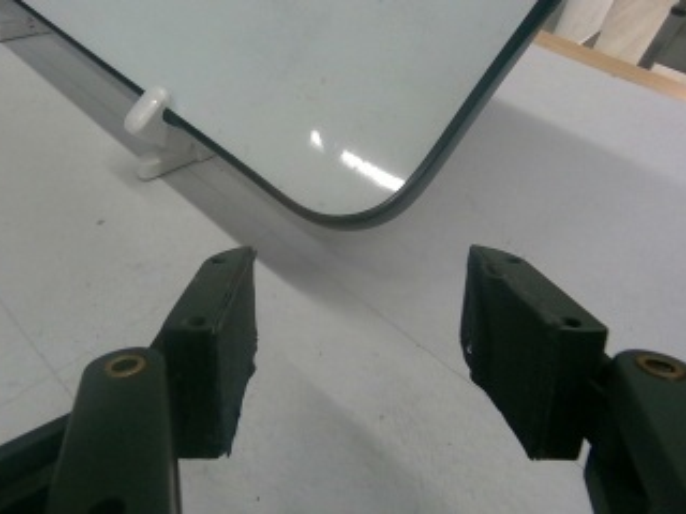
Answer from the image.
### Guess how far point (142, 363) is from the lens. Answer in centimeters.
Approx. 6.7 cm.

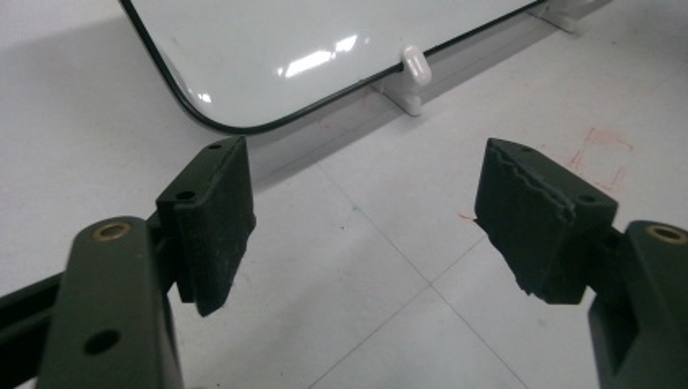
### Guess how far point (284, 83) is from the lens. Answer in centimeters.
Approx. 16.4 cm.

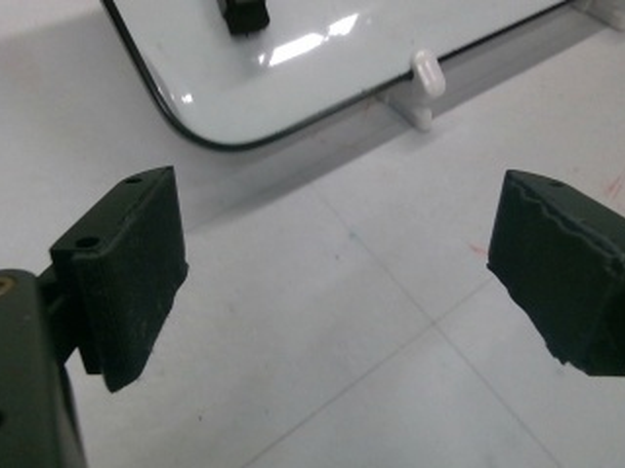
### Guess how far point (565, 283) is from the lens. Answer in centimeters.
Approx. 8.3 cm.

